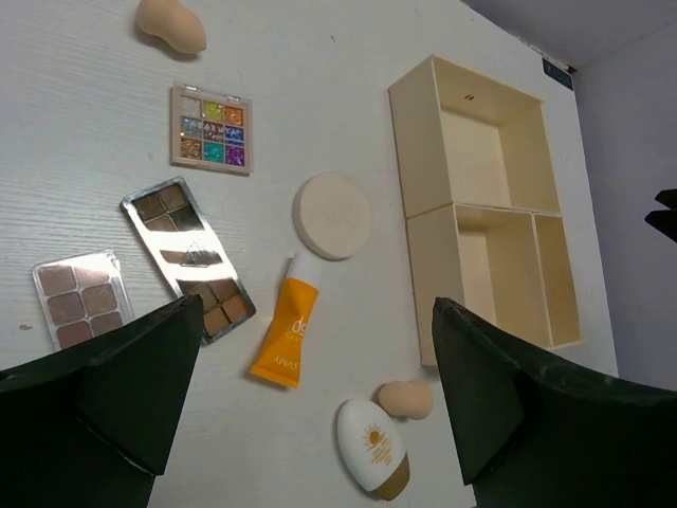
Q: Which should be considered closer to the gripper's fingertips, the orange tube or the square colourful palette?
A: the orange tube
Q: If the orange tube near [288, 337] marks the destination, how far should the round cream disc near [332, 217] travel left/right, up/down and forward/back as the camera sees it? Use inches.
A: left by 1 in, down by 4 in and back by 3 in
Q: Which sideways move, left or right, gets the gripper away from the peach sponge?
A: left
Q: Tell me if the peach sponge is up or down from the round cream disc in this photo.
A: down
